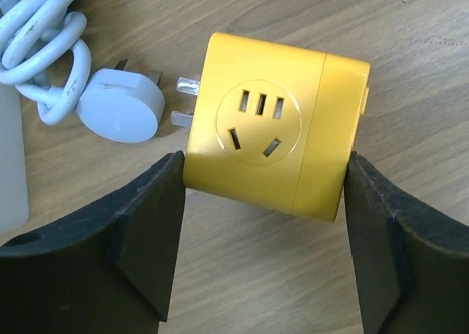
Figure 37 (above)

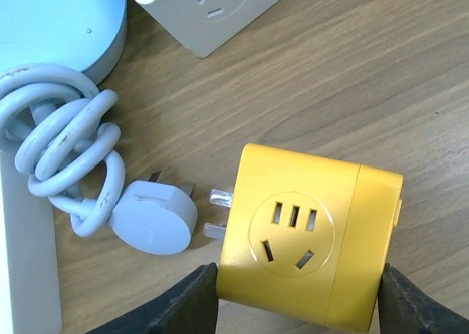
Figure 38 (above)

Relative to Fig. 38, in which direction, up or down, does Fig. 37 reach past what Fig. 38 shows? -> down
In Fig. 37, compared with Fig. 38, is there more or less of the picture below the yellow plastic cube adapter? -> more
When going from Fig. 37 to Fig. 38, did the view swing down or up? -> up
